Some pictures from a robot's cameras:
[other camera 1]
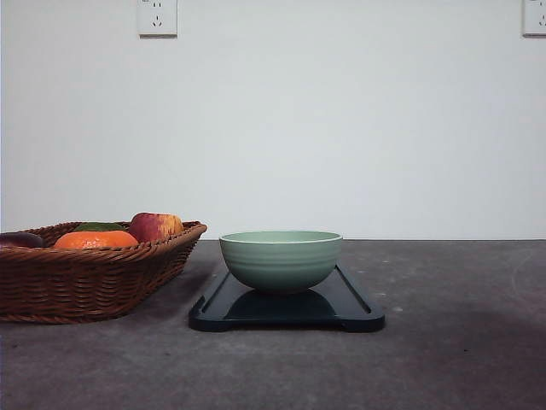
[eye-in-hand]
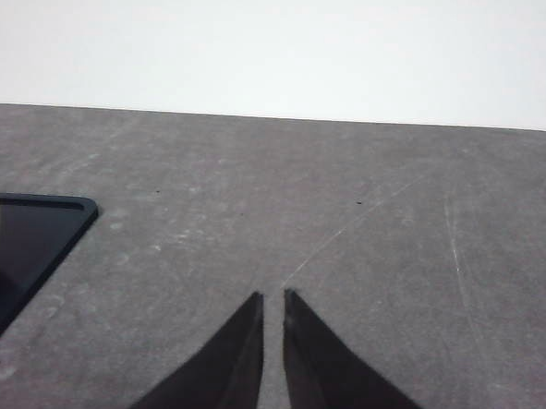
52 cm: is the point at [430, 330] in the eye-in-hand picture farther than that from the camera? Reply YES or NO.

NO

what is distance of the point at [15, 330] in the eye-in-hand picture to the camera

Approximately 28.9 cm

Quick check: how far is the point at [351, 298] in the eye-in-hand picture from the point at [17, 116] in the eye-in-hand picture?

Approximately 62.9 cm

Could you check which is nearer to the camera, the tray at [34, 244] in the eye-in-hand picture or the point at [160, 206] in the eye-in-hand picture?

The tray at [34, 244] in the eye-in-hand picture

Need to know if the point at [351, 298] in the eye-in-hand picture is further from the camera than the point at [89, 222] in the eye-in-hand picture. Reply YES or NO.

NO

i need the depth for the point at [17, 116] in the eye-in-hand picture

Approximately 67.9 cm

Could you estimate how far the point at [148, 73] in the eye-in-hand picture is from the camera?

Approximately 70.7 cm

